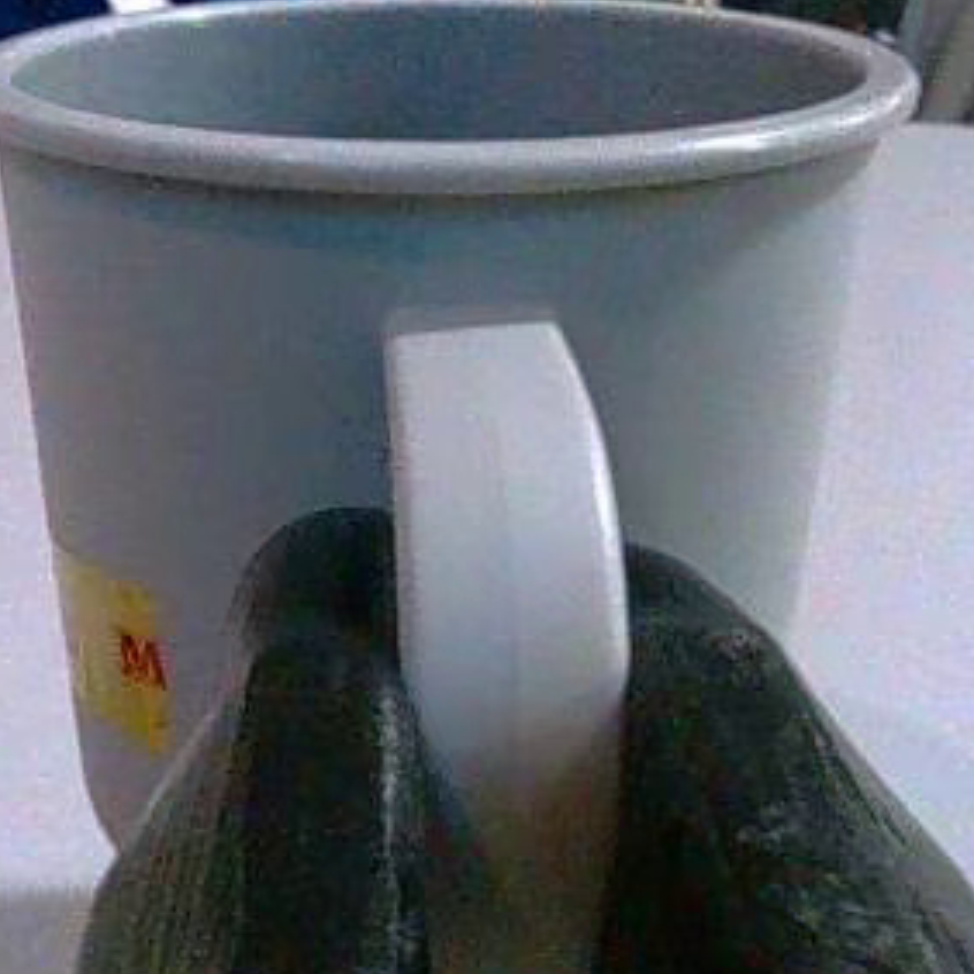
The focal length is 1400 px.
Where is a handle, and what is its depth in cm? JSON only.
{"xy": [502, 492], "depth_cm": 7.4}
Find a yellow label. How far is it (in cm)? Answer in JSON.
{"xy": [112, 626], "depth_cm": 13.1}
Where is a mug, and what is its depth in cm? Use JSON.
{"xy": [481, 267], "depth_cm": 9.5}
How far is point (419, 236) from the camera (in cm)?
9.4
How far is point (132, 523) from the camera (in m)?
0.122
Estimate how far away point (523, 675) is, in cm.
7.1
